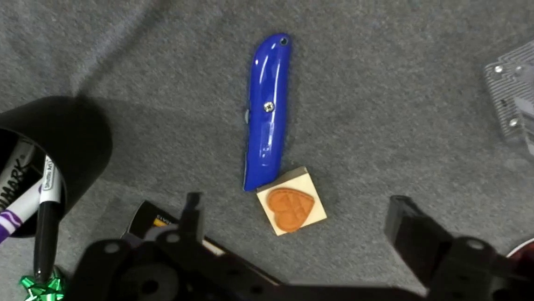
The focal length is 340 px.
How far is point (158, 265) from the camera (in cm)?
11.1
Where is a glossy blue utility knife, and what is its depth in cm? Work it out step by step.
Pixel: (267, 122)
Edges: (262, 185), (272, 35)
Size in pixels = sqrt((272 - 262)^2 + (185 - 35)^2) = 150 px
Physical size ≈ 13.4 cm
Depth = focal length * physical size / size in pixels = 340 * 13.4 / 150 = 30.4 cm
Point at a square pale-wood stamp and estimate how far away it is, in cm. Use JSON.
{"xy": [291, 209], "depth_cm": 32.4}
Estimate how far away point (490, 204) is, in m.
0.34
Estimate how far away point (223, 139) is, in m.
0.32
